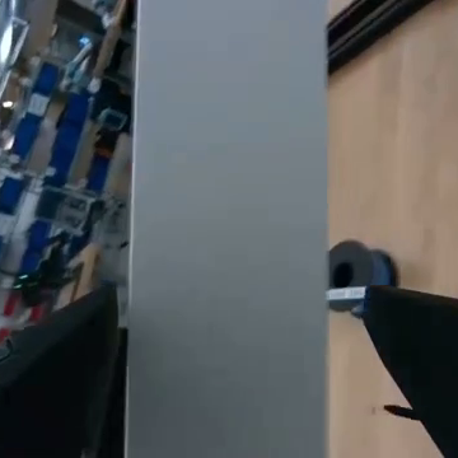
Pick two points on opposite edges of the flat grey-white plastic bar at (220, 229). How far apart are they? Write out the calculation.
Actual span ≈ 5.2 cm
Edge pixels: (131, 229), (327, 229)
Span in the image = 327 − 131 = 196 px
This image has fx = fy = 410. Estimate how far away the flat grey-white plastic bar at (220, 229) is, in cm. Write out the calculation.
Distance from the camera = focal length × actual span ÷ span in the image = 410 × 5.2 ÷ 196 = 10.9 cm
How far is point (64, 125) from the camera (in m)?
3.694
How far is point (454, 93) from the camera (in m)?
0.359
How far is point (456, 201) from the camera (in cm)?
32.6
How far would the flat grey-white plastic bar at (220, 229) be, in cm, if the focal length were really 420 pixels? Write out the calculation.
Distance from the camera = focal length × actual span ÷ span in the image = 420 × 5.2 ÷ 196 = 11.1 cm
